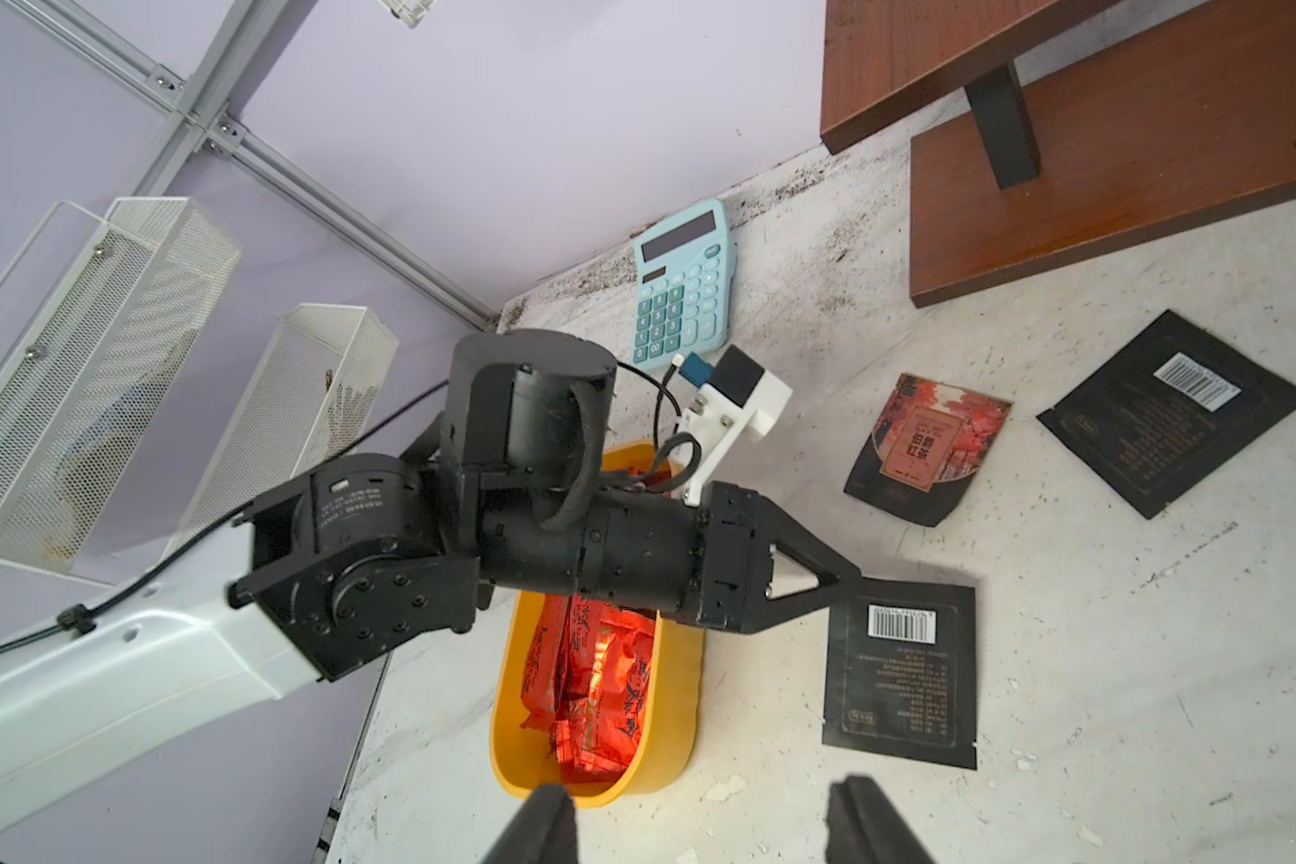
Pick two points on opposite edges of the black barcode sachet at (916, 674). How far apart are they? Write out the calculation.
Real span ≈ 8.7 cm
Opposite edges: (826, 670), (975, 677)
Span in pixels = √((975 - 826)² + (677 - 670)²) = 149 px
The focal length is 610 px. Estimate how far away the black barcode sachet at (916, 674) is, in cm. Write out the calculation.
Depth = focal length · real span / span in pixels = 610 · 8.7 / 149 = 35.6 cm
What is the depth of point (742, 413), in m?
0.341
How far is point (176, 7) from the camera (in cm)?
59.5
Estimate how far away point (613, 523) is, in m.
0.301
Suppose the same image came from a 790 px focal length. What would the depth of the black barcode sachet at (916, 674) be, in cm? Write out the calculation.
Depth = focal length · real span / span in pixels = 790 · 8.7 / 149 = 46.1 cm
